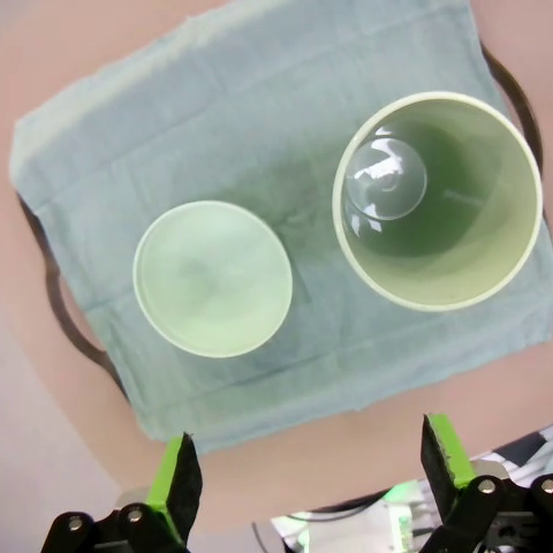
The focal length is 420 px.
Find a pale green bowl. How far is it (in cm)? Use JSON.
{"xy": [213, 282], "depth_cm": 31.2}
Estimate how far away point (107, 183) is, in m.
0.307
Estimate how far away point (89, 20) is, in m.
0.274
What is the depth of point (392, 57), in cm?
26.4
